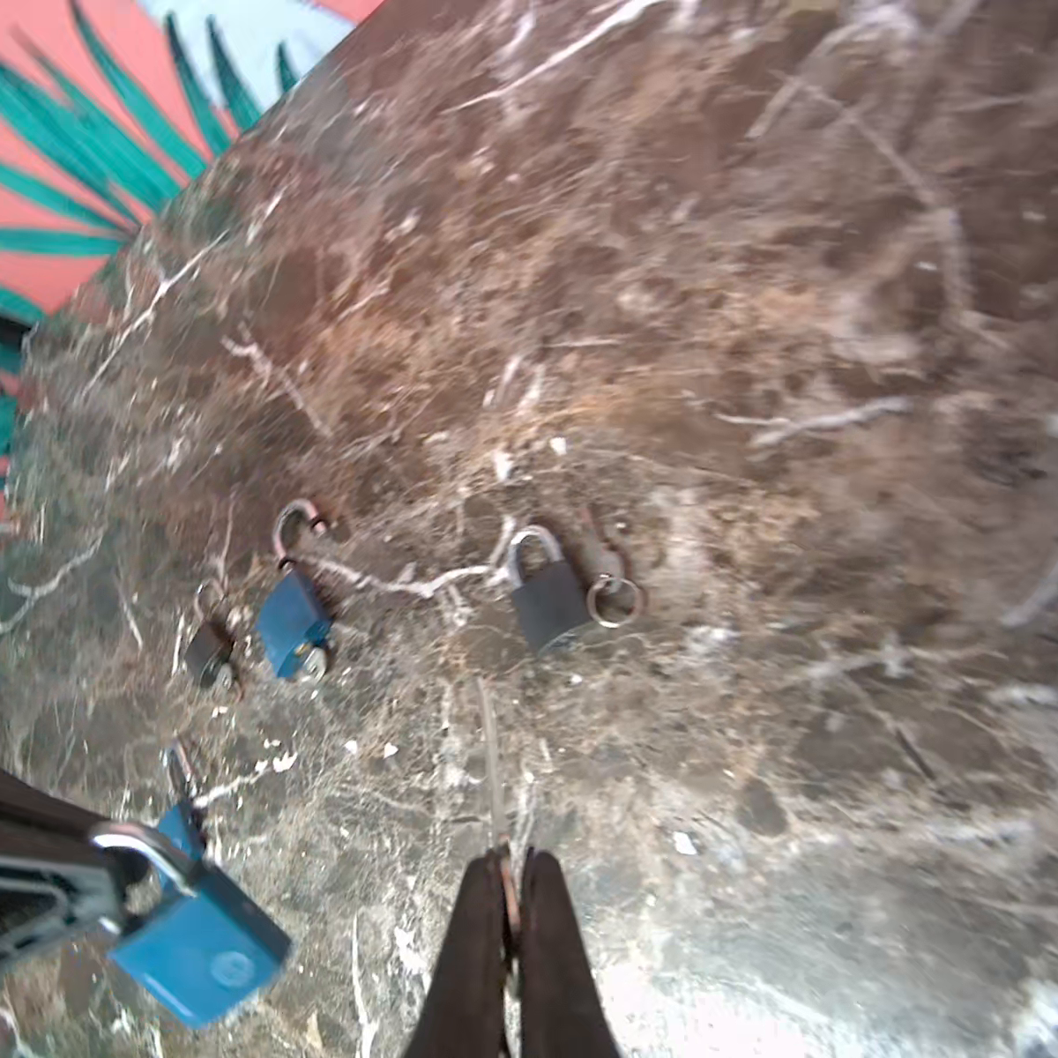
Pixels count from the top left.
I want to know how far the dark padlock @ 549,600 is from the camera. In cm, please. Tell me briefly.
About 24.4 cm from the camera.
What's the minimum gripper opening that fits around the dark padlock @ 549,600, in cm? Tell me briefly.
Something like 2.9 cm.
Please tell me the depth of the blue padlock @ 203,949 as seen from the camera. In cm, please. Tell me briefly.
About 16.3 cm from the camera.
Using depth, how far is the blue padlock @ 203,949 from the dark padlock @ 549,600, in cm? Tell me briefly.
Close to 15.4 cm.
